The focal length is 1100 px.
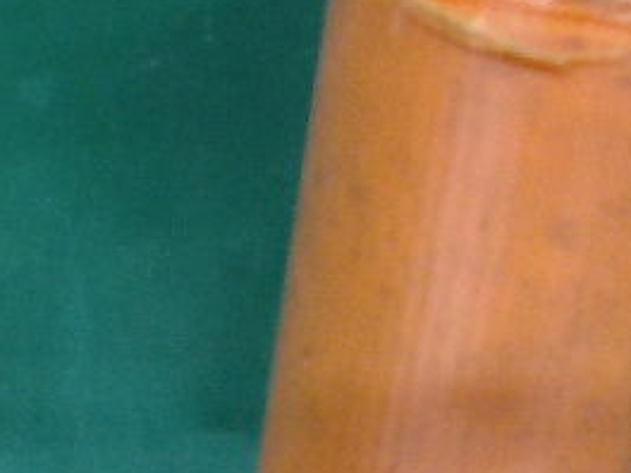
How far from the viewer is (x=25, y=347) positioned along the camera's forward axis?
0.159 metres

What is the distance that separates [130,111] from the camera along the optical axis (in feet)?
0.486

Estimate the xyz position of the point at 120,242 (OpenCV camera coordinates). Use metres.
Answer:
(-0.026, 0.001, 0.154)

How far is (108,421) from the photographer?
16.1 cm

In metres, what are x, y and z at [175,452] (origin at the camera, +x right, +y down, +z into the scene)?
(-0.019, 0.030, 0.162)

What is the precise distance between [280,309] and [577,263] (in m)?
0.047

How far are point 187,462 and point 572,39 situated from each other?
84mm

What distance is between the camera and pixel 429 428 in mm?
130

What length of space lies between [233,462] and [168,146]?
0.046m

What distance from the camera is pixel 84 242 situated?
0.505 feet

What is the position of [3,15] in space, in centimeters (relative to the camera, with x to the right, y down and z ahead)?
(-4.0, -2.9, 14.6)

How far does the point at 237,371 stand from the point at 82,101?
0.043 metres

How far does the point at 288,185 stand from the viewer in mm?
150

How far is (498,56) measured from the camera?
0.116m

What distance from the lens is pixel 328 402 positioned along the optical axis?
0.135 metres

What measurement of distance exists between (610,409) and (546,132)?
0.037 m

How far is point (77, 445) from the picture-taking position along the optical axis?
163mm
